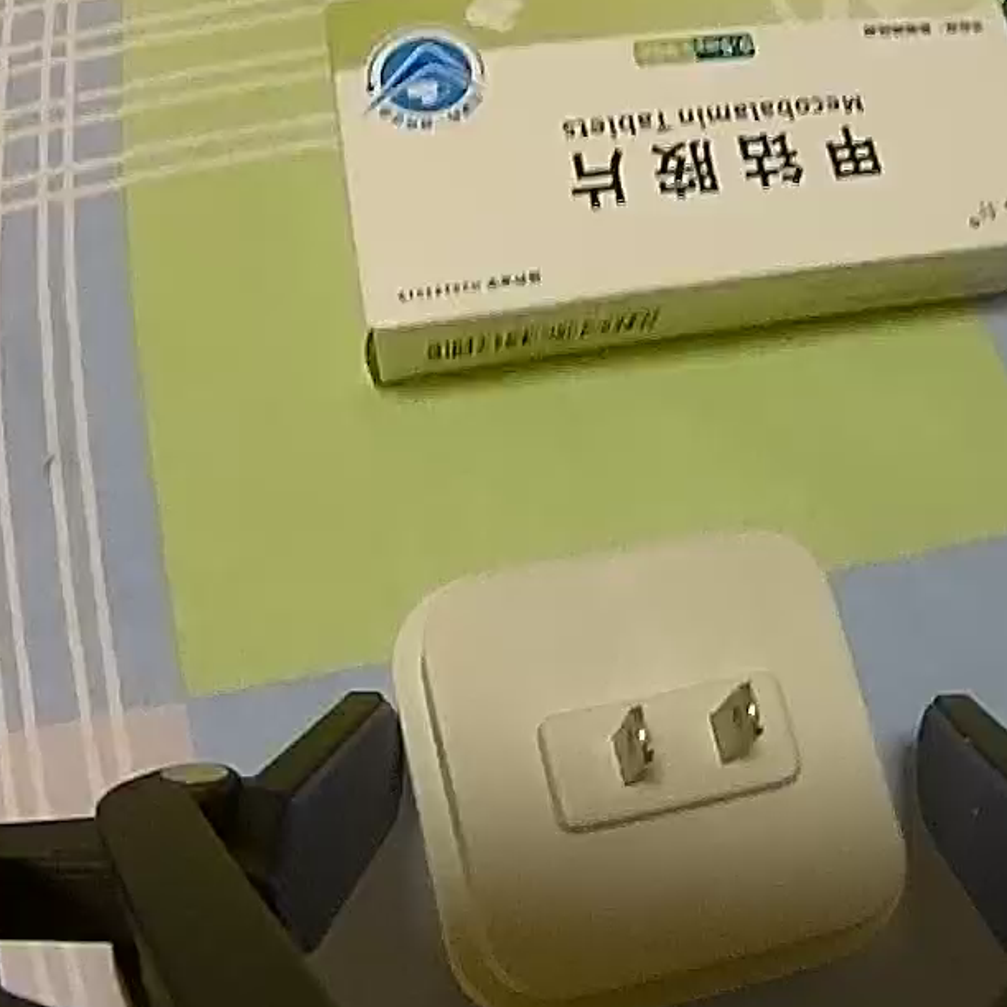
Would the white plug adapter at (648, 790) make it through a 40 mm-wide passage? Yes or no? No
Could you work out the distance between the white medicine box at (689, 163) and the white plug adapter at (648, 790) (mm)? Reply in plain English. In the real scene, the white medicine box at (689, 163) and the white plug adapter at (648, 790) are separated by 97 mm, point to point.
The white medicine box at (689, 163) — depth (mm)? Reply in plain English. Relative to the camera, the white medicine box at (689, 163) sits at a depth of 189 mm.
